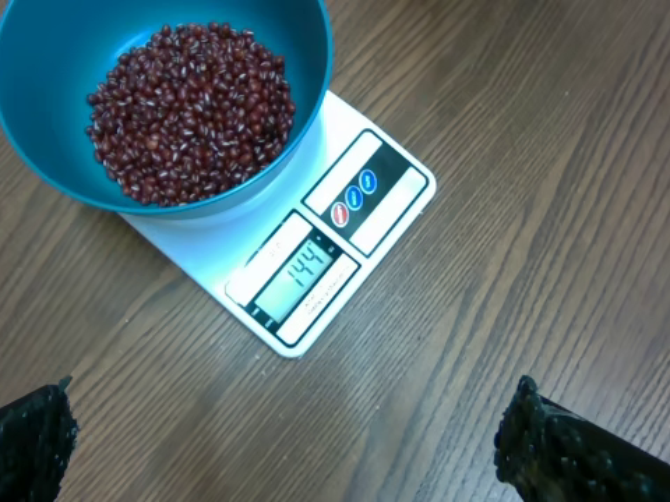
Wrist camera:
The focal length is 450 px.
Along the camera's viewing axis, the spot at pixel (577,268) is 311 millimeters out.
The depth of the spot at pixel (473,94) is 336 millimeters.
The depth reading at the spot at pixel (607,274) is 312 millimeters.
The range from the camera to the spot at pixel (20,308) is 277 millimeters.
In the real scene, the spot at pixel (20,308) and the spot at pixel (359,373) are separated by 224 millimeters, point to point.
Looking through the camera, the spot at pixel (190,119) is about 251 millimeters away.
